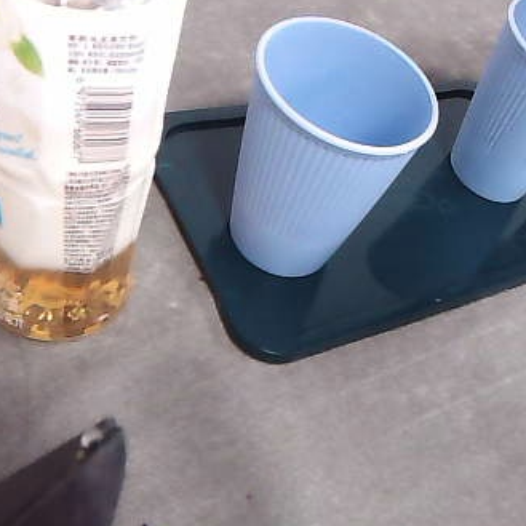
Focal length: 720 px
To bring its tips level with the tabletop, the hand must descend nineteen centimetres.
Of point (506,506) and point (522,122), point (506,506) is lower.
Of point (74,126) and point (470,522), point (470,522) is lower.
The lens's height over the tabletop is thirty centimetres.
